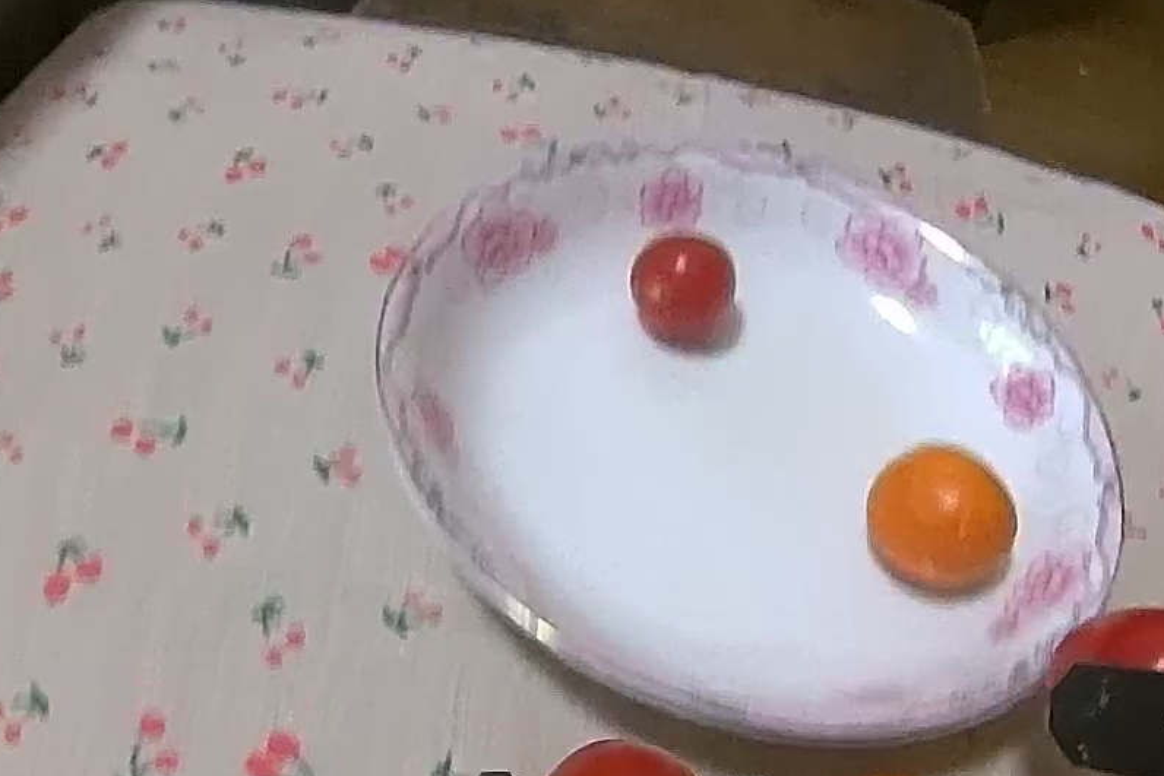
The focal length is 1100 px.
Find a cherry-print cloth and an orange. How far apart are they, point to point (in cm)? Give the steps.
Cherry-print cloth: pixel (60, 570), depth ≈ 22.1 cm
Orange: pixel (938, 510), depth ≈ 24.2 cm
Difference in the image plane ≈ 19.7 cm
Depth difference = 24.2 - 22.1 = 2.1 cm
Distance = √(difference in the image plane² + depth difference²) = √(19.7² + 2.1²) = 19.8 cm
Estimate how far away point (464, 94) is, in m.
0.352
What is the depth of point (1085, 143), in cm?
94.6
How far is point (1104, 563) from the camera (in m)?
0.241
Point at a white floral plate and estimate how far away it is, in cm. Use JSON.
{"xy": [652, 510], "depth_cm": 26.0}
